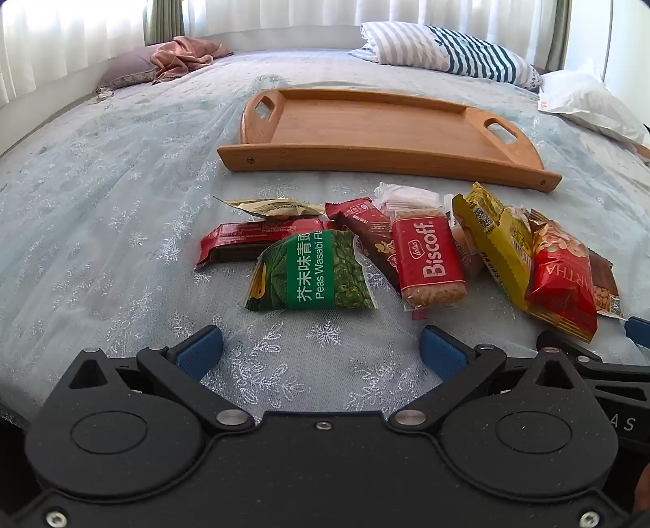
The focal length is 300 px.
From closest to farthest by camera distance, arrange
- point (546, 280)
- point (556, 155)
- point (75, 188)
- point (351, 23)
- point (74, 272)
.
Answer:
point (546, 280) < point (74, 272) < point (75, 188) < point (556, 155) < point (351, 23)

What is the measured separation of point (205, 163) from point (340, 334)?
0.701 ft

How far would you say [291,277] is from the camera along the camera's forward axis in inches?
6.06

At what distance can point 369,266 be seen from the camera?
175 millimetres

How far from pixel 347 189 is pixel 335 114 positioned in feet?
0.608

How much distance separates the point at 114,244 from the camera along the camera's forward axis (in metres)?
0.185

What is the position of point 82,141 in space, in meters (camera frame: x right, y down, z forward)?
(-0.407, -0.191, 0.362)

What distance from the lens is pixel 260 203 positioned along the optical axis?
18.6cm

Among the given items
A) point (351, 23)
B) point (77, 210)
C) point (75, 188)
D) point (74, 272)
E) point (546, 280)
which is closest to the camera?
point (546, 280)

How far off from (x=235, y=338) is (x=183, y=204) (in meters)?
0.130

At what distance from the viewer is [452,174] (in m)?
0.268

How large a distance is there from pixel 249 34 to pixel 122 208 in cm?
159.1

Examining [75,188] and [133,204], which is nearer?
[133,204]

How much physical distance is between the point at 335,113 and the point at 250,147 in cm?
17.8

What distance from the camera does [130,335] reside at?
5.29 inches

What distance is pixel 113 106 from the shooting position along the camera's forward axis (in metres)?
0.589

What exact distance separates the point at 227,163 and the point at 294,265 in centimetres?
15.6

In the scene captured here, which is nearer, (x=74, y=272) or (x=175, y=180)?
(x=74, y=272)

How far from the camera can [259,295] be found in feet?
0.506

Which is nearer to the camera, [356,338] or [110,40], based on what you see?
[356,338]

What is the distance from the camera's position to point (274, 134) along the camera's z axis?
0.321 meters

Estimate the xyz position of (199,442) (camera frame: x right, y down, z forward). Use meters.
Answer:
(-0.025, 0.037, 0.048)

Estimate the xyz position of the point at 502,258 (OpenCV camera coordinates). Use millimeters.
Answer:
(97, 1, 146)
